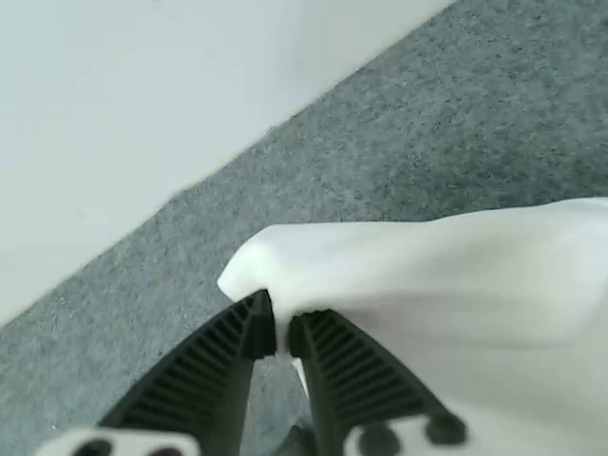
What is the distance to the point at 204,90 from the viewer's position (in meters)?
0.329

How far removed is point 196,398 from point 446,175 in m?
0.253

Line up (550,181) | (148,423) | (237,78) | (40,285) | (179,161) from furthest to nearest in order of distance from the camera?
(40,285), (179,161), (237,78), (550,181), (148,423)

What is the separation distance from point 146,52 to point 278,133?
0.411 feet

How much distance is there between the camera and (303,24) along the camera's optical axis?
317 mm

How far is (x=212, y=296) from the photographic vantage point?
0.344 meters

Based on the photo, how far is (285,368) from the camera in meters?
0.296

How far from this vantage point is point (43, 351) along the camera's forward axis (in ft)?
1.324

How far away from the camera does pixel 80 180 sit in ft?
1.144

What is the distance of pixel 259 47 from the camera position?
0.318m

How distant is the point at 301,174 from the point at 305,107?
0.065 m

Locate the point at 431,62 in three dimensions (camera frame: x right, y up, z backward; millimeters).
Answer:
(101, 130, -336)

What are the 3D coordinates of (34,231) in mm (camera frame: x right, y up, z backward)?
(-231, -2, -371)

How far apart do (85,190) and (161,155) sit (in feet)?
0.228

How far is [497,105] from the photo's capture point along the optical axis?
0.300 meters

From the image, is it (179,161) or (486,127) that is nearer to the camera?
(486,127)

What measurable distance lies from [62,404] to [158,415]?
14.13 inches

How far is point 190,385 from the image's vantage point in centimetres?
9.1

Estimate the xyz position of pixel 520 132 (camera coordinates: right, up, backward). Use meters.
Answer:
(0.145, 0.064, -0.287)

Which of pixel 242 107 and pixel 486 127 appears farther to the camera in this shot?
pixel 242 107

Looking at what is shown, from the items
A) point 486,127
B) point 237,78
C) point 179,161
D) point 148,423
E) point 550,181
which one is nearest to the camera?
point 148,423

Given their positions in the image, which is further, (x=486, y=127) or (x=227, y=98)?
(x=227, y=98)

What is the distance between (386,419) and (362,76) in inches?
12.81
